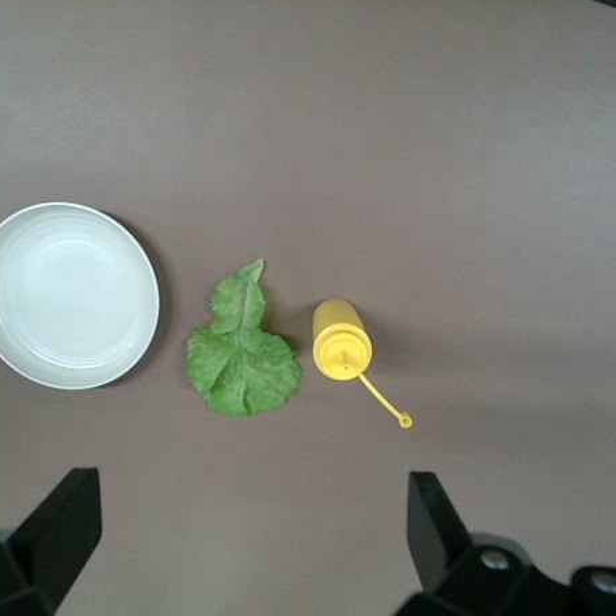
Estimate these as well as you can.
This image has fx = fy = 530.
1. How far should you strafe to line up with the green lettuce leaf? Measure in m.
Should be 0.039 metres to the left.
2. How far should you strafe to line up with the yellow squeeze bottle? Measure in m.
Should be 0.052 metres to the right.
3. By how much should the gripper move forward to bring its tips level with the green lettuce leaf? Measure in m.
It's 0.394 metres.
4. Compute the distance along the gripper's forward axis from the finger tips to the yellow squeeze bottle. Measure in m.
0.249 metres ahead.
